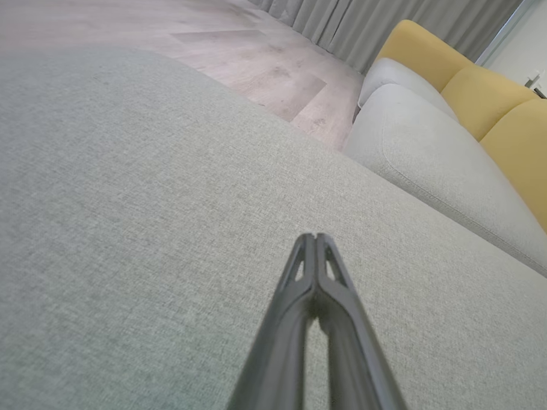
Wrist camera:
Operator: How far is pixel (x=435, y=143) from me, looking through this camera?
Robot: Approx. 71 centimeters.
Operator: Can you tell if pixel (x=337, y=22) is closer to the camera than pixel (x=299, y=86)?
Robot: Nope.
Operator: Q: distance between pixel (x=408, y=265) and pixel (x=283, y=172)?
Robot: Approx. 14 centimeters.
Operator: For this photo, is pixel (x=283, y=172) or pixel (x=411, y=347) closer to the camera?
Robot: Pixel (x=411, y=347).
